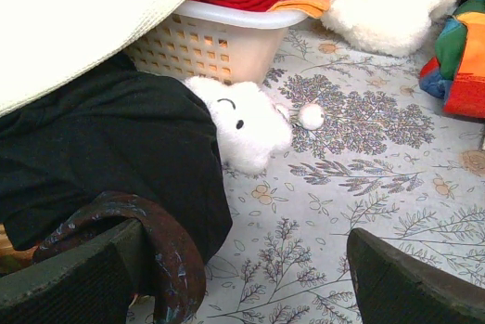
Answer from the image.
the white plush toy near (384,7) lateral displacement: right 13 cm
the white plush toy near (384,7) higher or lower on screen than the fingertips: higher
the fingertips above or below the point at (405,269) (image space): above
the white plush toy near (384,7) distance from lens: 34 cm
